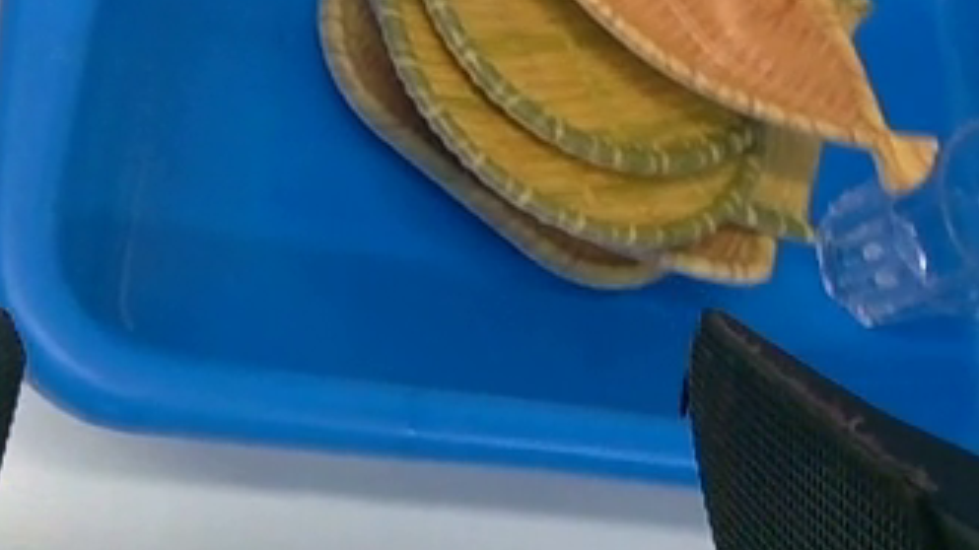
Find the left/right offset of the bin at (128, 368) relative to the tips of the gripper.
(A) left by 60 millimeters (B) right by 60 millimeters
A
